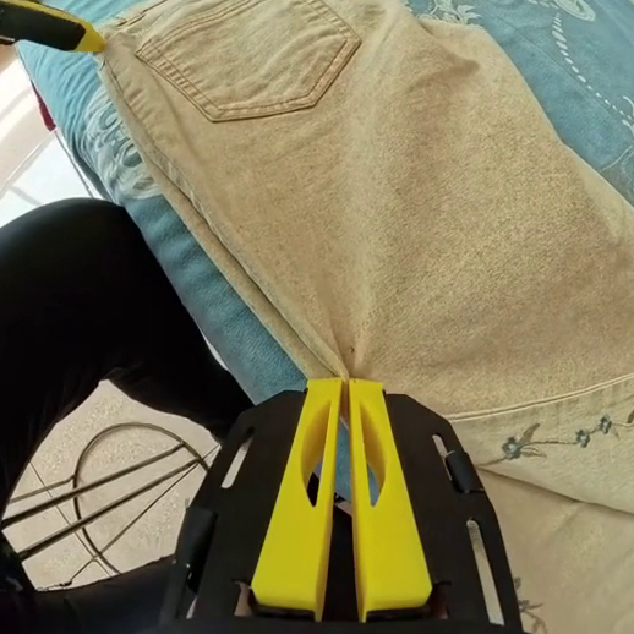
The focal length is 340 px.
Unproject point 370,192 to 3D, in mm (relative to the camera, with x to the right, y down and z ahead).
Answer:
(27, -68, 181)

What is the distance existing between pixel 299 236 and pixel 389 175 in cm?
5.9

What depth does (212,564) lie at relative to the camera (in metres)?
0.05

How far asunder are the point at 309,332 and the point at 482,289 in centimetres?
9.0

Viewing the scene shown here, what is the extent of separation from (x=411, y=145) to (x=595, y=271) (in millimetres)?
122

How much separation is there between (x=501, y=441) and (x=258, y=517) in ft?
0.45

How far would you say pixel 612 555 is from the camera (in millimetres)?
133

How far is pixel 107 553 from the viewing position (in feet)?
2.06

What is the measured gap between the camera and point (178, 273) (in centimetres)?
20.1

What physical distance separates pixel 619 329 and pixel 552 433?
0.08 m

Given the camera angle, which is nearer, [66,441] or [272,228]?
[272,228]

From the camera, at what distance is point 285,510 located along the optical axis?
0.07 metres

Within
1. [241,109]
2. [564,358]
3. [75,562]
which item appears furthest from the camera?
[75,562]

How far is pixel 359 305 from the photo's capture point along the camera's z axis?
0.17 meters

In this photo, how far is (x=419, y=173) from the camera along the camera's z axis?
0.17m

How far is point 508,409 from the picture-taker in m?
0.15

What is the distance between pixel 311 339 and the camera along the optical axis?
166mm

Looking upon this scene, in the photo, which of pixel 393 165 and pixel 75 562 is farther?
pixel 75 562

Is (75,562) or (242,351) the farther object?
(75,562)

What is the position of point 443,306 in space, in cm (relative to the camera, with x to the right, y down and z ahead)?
(6.2, -0.7, 16.4)

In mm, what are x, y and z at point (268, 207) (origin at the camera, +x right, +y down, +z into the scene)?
(-27, -60, 187)

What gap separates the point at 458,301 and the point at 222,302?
12.4 centimetres

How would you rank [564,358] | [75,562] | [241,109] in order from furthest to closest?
1. [75,562]
2. [241,109]
3. [564,358]
